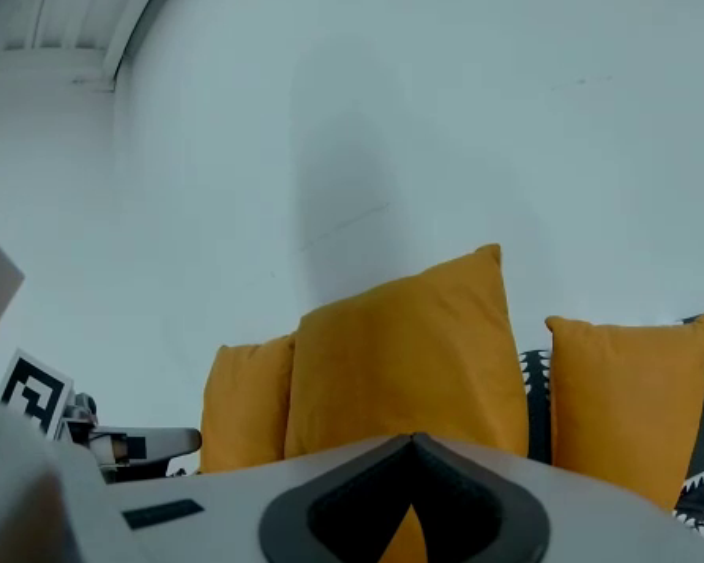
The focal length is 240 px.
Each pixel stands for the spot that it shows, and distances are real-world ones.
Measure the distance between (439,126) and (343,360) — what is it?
14.30 inches

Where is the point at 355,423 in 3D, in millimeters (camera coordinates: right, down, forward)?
(-2, 177, 270)

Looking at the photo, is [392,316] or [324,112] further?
[324,112]

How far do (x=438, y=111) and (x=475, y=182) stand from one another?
12.3 cm

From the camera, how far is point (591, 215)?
0.691 ft

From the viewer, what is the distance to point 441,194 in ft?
1.068

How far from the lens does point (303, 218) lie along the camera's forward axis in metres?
0.484

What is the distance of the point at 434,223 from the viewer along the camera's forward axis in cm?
33.9

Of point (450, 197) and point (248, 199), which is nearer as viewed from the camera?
point (450, 197)

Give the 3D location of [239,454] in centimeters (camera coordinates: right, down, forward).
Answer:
(-25.7, 34.7, 42.0)

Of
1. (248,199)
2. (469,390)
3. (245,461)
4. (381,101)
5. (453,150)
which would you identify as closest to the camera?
(469,390)

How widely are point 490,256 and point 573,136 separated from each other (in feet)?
0.669

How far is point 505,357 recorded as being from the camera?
0.213 m

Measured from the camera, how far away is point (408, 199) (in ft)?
1.169

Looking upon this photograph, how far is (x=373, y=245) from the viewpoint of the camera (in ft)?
1.328

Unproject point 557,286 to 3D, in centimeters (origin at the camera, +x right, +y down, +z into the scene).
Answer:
(28.0, -0.2, 25.1)

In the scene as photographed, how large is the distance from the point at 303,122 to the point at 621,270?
0.588 metres

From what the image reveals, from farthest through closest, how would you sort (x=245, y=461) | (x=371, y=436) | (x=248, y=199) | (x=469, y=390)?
1. (x=248, y=199)
2. (x=245, y=461)
3. (x=371, y=436)
4. (x=469, y=390)

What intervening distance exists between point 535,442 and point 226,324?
842 mm

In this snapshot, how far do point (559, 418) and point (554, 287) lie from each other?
18.0 centimetres

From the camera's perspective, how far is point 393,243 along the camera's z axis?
0.383 m

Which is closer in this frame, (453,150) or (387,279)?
(453,150)

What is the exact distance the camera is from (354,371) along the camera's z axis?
304 millimetres
